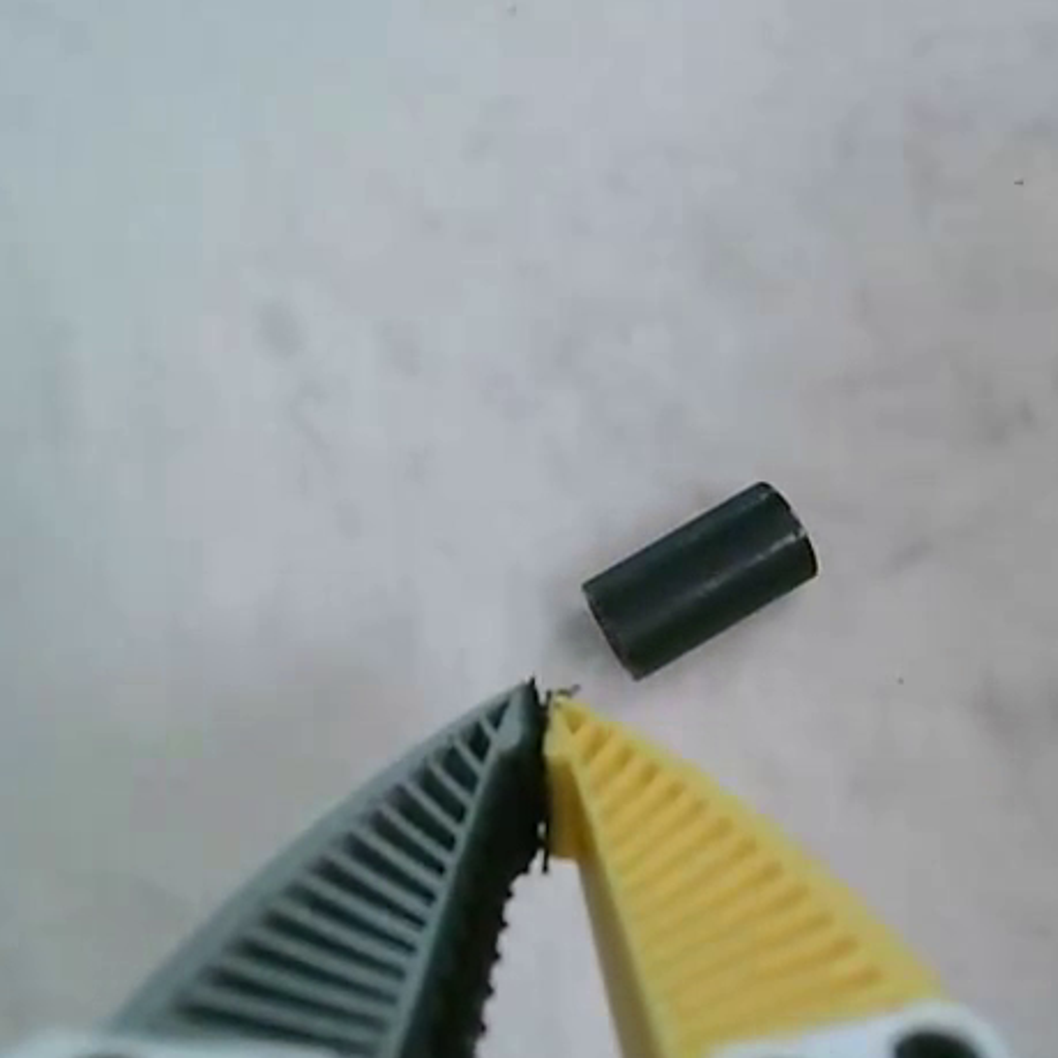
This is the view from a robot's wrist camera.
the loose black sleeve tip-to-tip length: 4 cm
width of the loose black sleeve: 2 cm
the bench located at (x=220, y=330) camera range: 20 cm
